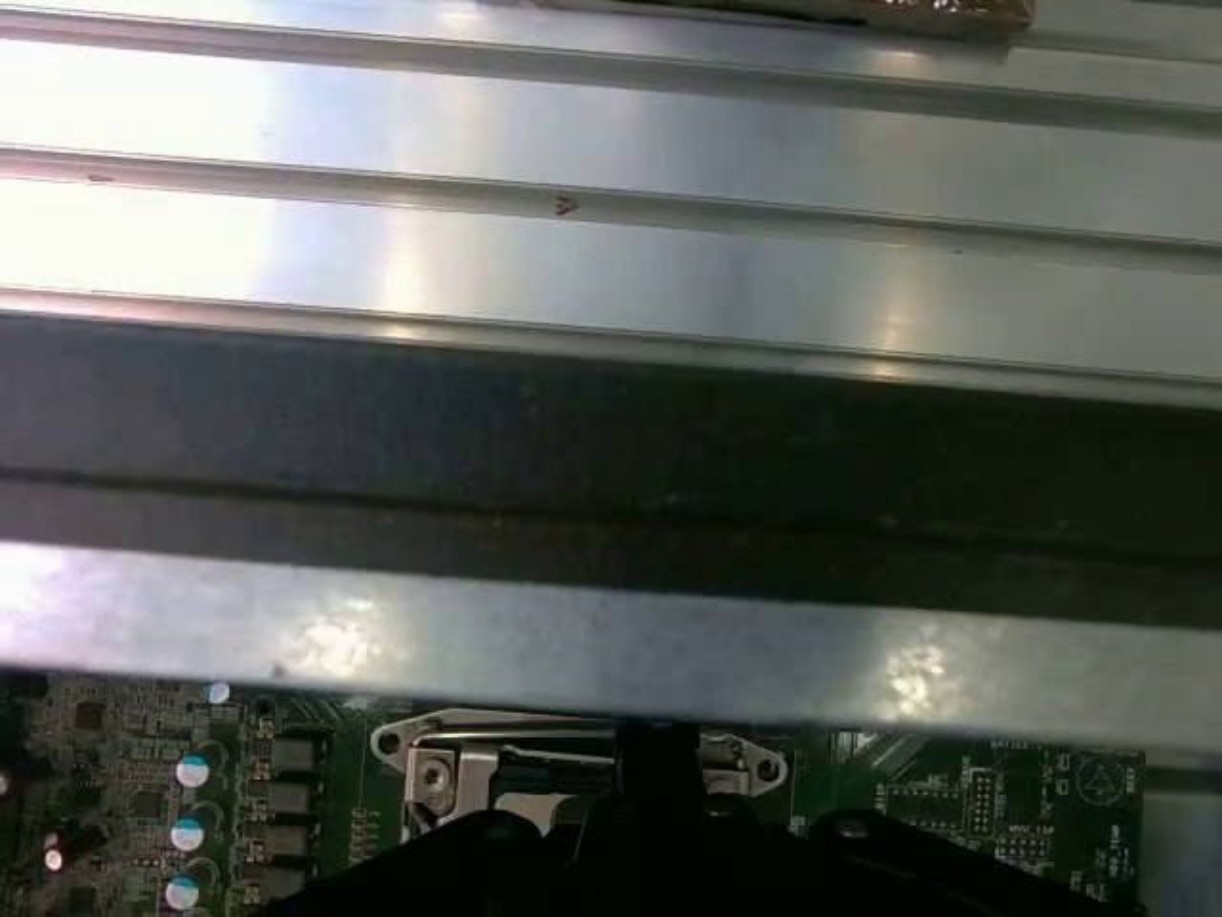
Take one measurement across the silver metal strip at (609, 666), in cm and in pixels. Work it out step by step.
Physical span ~ 2.0 cm
Endpoints: (606, 710), (615, 592)
Span in the image = sqrt((615 - 606)**2 + (710 - 592)**2) = 118 px
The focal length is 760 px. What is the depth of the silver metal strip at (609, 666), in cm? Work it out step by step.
Depth = focal length * physical span / span in the image = 760 * 2.0 / 118 = 12.9 cm
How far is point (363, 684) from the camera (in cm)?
13.0
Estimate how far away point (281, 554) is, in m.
0.133
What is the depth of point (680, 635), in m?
0.132
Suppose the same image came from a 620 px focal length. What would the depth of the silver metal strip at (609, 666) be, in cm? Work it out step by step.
Depth = focal length * physical span / span in the image = 620 * 2.0 / 118 = 10.5 cm
